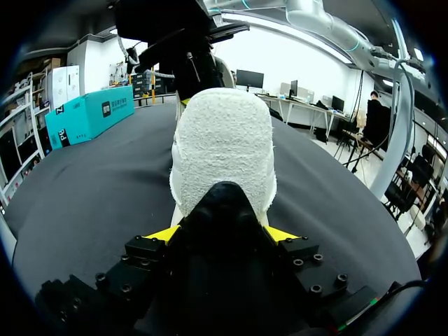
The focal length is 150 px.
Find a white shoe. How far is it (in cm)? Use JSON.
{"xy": [222, 136], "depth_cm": 7.3}
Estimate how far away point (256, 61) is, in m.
2.525
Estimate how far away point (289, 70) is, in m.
2.645
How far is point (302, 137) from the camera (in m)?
0.387
